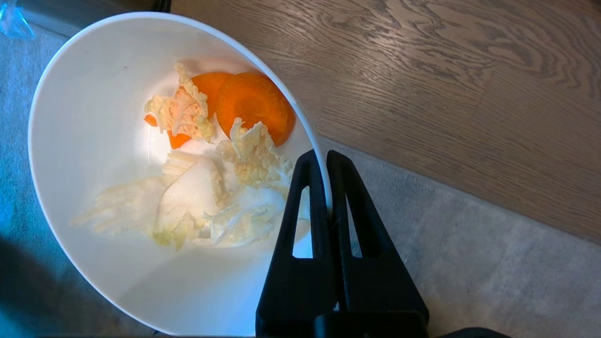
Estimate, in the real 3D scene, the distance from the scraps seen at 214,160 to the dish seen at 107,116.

roughly 0.049 m

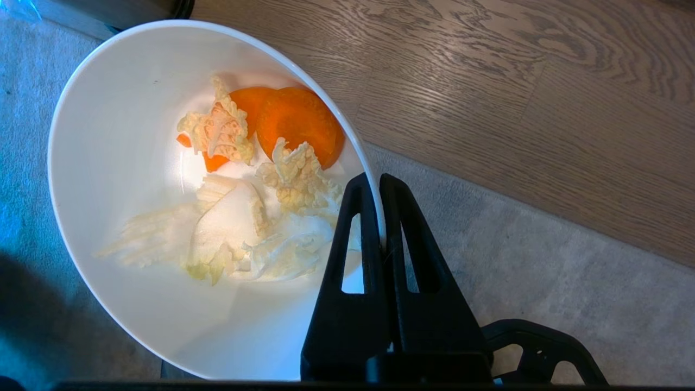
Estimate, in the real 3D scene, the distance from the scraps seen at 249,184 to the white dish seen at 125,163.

roughly 0.048 m

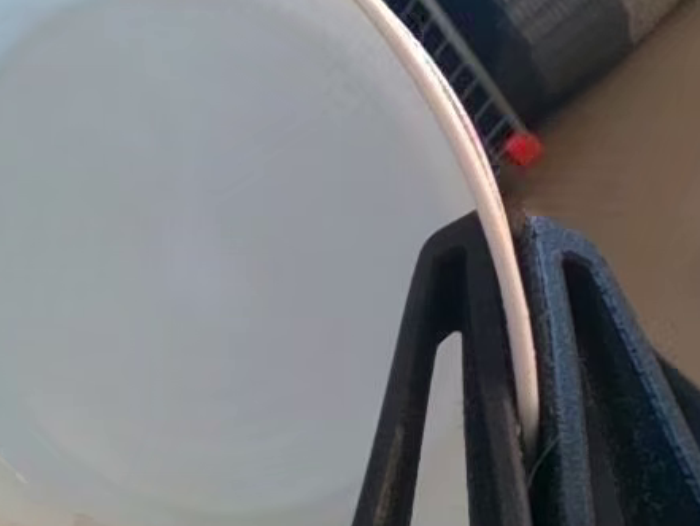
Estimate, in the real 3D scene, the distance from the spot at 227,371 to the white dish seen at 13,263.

roughly 0.039 m

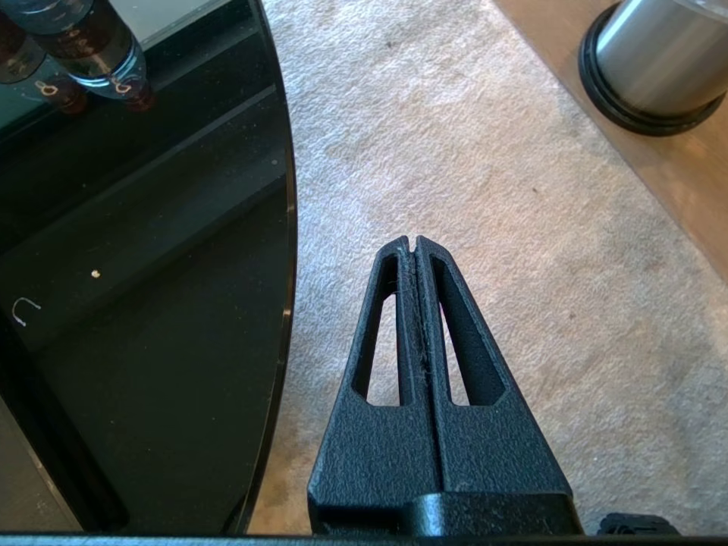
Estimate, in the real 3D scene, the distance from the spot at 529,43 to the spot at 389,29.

roughly 0.225 m

